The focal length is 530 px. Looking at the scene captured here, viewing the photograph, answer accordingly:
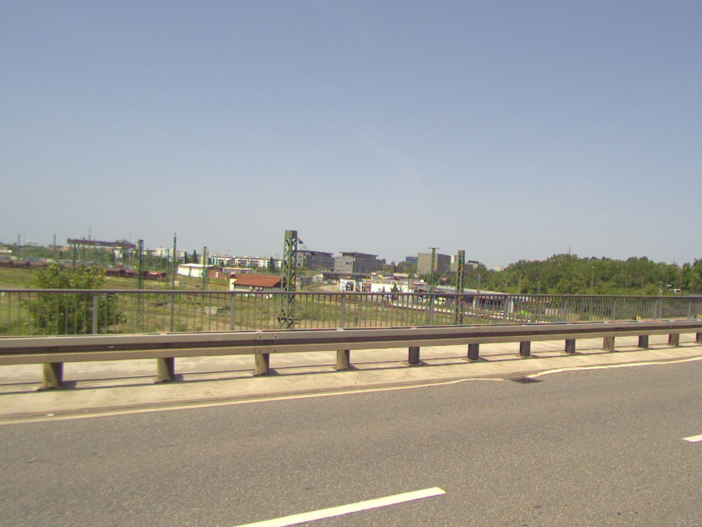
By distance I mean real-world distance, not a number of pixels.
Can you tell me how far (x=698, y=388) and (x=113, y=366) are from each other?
8531 millimetres

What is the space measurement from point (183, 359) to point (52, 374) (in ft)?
6.36

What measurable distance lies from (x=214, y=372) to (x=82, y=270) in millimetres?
17338

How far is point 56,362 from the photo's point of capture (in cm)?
679

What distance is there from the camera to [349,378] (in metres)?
7.83

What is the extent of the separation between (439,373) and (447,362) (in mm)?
710

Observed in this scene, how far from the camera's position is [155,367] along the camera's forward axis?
287 inches

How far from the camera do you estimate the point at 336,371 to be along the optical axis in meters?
7.94

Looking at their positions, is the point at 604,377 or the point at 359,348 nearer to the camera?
the point at 604,377

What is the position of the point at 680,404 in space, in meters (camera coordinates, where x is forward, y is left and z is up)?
(6.34, -4.17, -1.70)

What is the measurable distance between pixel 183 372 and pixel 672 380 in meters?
7.42

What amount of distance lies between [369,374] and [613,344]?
22.0 ft

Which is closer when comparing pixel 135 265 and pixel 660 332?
pixel 660 332

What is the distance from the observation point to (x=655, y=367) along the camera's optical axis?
941cm

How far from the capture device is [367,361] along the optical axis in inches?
336

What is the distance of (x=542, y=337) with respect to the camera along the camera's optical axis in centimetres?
1188

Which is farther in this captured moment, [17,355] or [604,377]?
[604,377]

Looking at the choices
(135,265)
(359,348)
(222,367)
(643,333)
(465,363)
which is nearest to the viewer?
(222,367)

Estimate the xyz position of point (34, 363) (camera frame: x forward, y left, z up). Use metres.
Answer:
(7.83, 4.54, -1.39)

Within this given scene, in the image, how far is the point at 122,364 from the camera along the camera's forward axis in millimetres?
7930

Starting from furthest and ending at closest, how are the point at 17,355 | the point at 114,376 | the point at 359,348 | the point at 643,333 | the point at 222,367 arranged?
the point at 643,333, the point at 359,348, the point at 222,367, the point at 114,376, the point at 17,355

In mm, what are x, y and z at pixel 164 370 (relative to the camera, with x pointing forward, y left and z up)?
(7312, 2534, -1415)

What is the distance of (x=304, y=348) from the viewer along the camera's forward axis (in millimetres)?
9460
